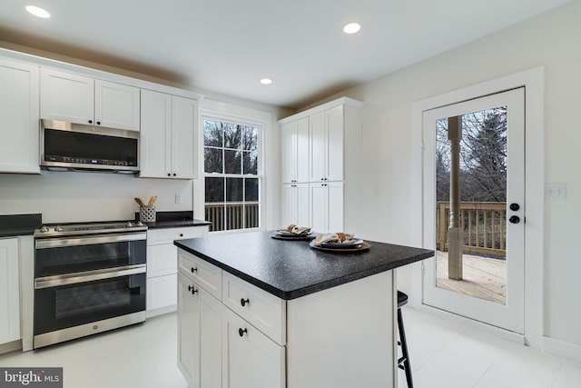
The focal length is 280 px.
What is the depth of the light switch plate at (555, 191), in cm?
215.8
